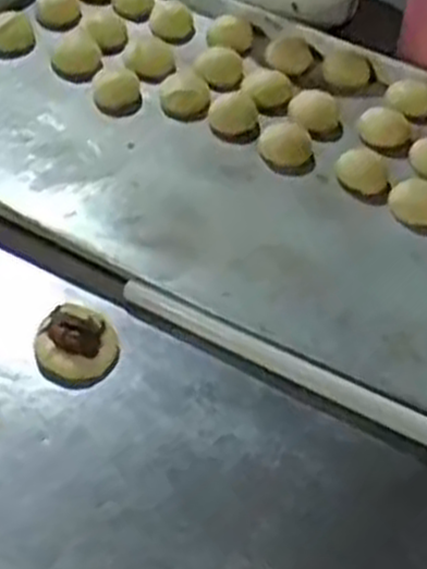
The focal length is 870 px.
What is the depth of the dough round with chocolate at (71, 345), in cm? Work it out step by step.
Edges: (33, 345), (119, 345)
Actual span ≈ 7.2 cm
Span in the image = 119 - 33 = 86 px
Distance from the camera = focal length · actual span / span in the image = 870 · 7.2 / 86 = 72.8 cm
